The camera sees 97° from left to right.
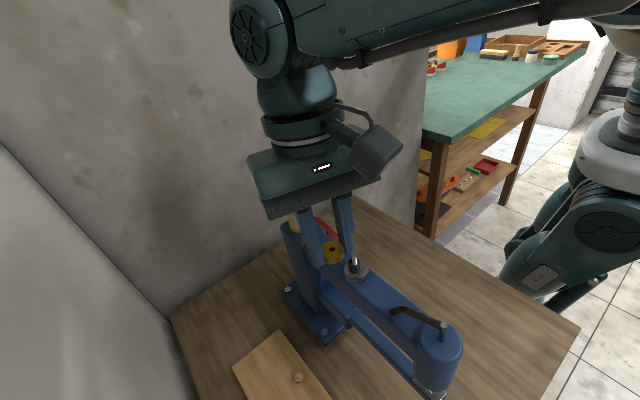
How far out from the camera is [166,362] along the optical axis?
0.471 meters

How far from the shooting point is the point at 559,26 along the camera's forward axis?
2.048 metres

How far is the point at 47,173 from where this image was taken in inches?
15.63

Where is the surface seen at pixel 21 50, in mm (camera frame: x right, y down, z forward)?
(-354, -177, 335)

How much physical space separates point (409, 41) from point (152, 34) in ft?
1.367

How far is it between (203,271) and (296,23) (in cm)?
59.0

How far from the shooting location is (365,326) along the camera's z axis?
419 mm

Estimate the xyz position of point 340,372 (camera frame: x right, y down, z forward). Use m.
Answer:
(0.034, 0.284, 0.465)

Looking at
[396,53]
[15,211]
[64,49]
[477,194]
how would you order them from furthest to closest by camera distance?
[477,194] → [64,49] → [15,211] → [396,53]

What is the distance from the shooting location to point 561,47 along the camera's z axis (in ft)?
4.429

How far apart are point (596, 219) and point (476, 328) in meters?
0.268

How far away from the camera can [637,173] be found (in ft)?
1.429

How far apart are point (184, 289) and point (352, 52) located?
2.045ft

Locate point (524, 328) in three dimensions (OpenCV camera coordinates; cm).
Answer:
(34.5, 21.7, 47.7)

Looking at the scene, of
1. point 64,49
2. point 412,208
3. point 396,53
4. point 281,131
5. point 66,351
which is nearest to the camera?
point 396,53

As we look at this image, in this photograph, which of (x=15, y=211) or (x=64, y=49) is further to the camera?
(x=64, y=49)

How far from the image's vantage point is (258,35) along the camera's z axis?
17.7cm

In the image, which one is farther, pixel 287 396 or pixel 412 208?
pixel 412 208

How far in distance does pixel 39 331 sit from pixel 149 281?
0.358m

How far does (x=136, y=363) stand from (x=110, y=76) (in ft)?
1.270

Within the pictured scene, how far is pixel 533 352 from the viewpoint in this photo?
0.448 metres

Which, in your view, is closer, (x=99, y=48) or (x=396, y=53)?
(x=396, y=53)

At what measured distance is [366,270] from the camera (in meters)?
0.349
